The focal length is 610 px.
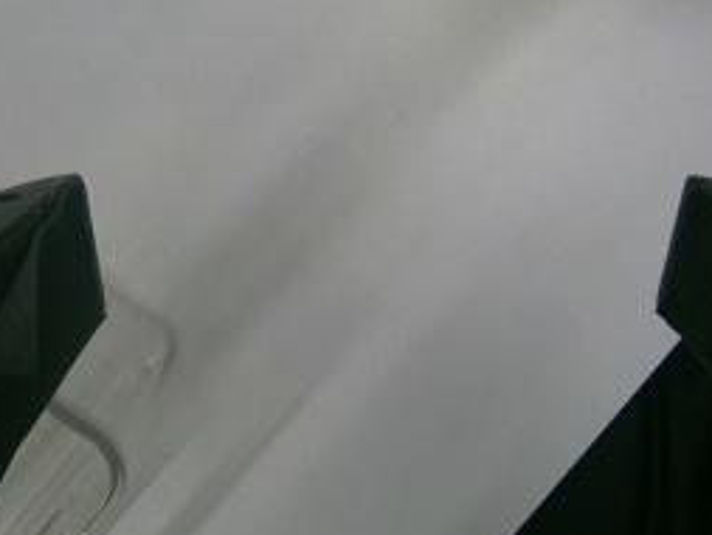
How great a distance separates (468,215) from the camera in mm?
188

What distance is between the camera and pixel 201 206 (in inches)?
6.80

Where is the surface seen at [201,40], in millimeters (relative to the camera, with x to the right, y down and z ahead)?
(-43, -62, 164)

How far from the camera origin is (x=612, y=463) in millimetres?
290

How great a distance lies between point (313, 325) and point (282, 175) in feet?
0.15

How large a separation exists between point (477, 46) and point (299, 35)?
5.3cm

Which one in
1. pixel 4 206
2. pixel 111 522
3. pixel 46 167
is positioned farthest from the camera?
pixel 111 522

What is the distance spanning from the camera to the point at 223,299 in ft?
0.59

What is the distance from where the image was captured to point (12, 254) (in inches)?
2.82

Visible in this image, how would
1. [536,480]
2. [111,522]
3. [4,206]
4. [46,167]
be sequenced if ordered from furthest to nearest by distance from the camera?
[536,480]
[111,522]
[46,167]
[4,206]

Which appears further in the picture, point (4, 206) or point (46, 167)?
point (46, 167)

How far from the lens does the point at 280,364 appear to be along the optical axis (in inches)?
7.32

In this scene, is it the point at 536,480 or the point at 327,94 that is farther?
the point at 536,480

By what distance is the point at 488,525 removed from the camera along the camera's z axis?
0.21m

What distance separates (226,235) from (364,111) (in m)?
0.05

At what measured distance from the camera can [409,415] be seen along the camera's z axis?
197 millimetres

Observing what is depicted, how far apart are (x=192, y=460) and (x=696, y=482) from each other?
0.24 metres

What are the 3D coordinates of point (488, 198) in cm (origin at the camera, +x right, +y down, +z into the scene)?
(4.1, -2.2, 18.9)

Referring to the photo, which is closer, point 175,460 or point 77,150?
point 77,150

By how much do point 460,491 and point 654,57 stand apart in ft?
0.50

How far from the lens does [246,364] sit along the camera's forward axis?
184mm

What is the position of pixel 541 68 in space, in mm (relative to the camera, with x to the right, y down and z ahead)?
(57, -61, 184)

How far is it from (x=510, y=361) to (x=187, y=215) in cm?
11.2
